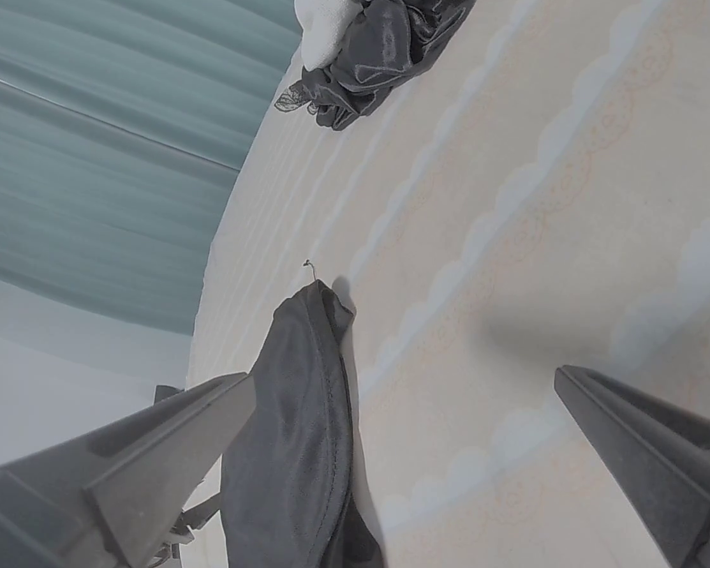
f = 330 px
Please verify whether the lens is less than 37 cm from the spot at pixel (391, 70).
Answer:
yes
Please verify whether the lens is less than 8 cm from the spot at pixel (544, 330).
Answer:
no
Please verify whether the lens is less than 6 cm from the spot at pixel (643, 214).
Answer:
no
Please verify whether the lens is less than 3 cm from the spot at pixel (579, 397).
Answer:
no
Please verify whether the lens is less than 560 cm from the spot at pixel (187, 288).
Answer:
yes
Please verify whether the lens is less than 160 cm from the spot at pixel (270, 138).
Answer:
yes
